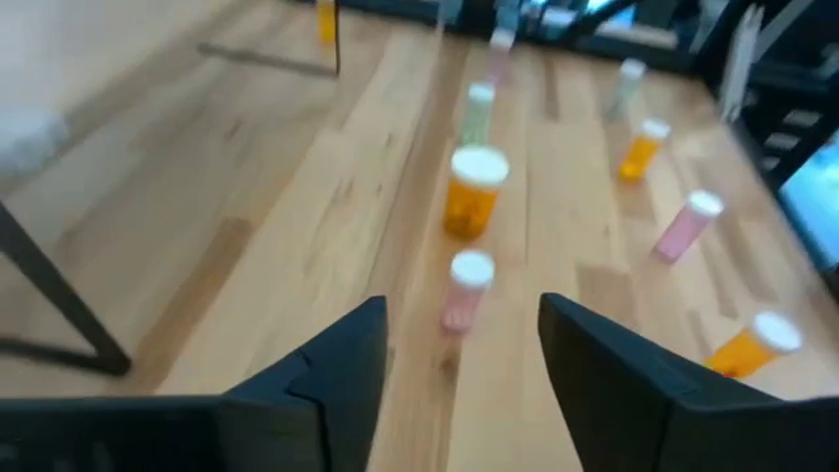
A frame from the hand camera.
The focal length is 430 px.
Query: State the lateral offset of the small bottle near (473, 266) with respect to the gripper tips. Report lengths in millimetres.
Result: right: 20 mm
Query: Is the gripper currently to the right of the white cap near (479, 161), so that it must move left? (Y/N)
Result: N
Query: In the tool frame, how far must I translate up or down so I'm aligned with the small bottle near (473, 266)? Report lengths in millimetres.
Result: down: 51 mm
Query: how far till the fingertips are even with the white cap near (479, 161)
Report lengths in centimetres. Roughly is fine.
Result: around 24 cm
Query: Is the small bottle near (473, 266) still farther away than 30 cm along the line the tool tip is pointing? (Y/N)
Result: N
